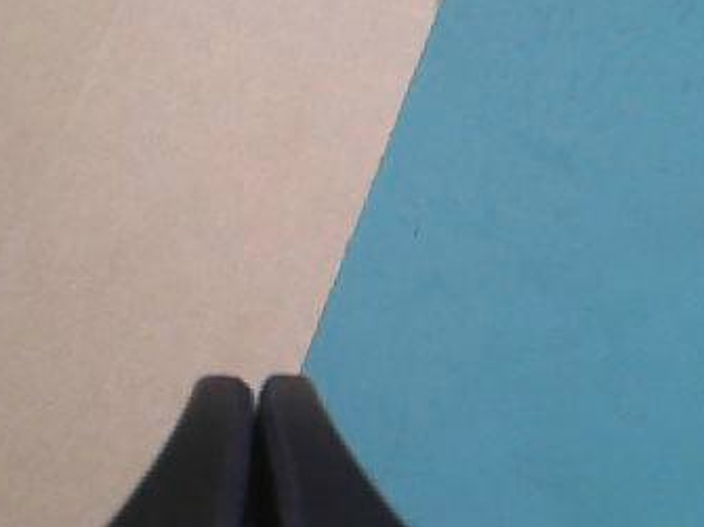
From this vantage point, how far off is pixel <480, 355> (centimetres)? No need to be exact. Around 35 centimetres.
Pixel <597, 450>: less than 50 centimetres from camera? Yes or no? Yes
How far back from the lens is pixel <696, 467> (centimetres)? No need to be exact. Roughly 36 centimetres.
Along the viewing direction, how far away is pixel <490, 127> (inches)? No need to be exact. Roughly 14 inches.
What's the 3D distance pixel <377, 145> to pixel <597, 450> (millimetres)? Around 121 millimetres.
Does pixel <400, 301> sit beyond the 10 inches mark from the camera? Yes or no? Yes
